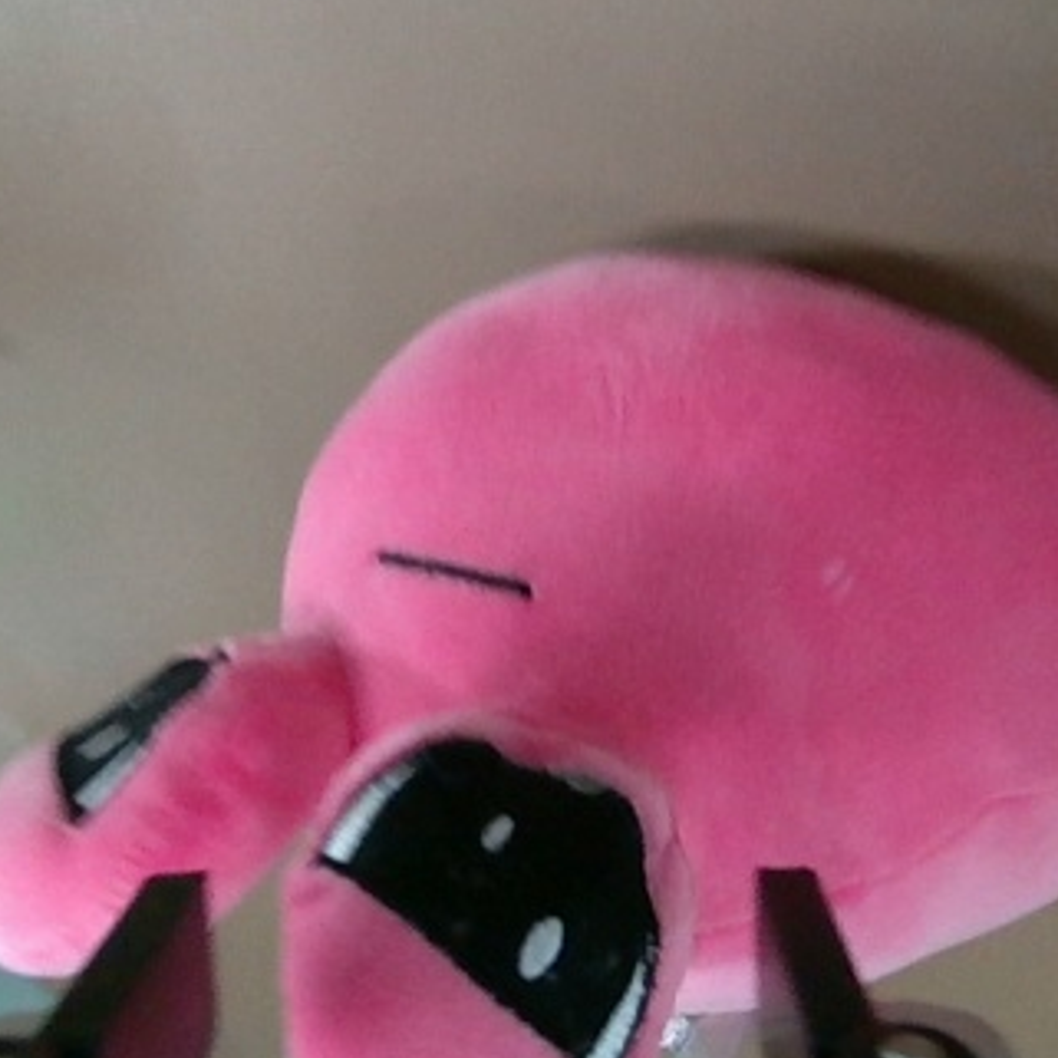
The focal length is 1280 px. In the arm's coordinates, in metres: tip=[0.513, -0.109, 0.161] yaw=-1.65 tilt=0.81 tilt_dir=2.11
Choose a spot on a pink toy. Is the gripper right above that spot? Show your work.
Pink toy: at (753, 614)
Spot straight below the gripper: (496, 903)
Offset right in the picture ≈ -0.003 m
Offset up in the picture ≈ 0.008 m
Picture right, in the arm's axes = (cos(yaw), sin(yaw)) = (cos(-1.65), sin(-1.65)) = (-0.079, -0.997)
Picture up, in the arm's axes = (-sin(yaw), cos(yaw)) = (0.997, -0.079)
Move = offset right · picture right + offset up · picture up = -0.003 · (-0.079, -0.997) + 0.008 · (0.997, -0.079) = (0.008, 0.002) m
Target = tip + move = (0.513, -0.109) + (0.008, 0.002) = (0.521, -0.107) m
Length of the move = √(0.008² + 0.002²) = 0.008 m
Lined up (within 0.02 m)? 0.008 < 0.02, so yes
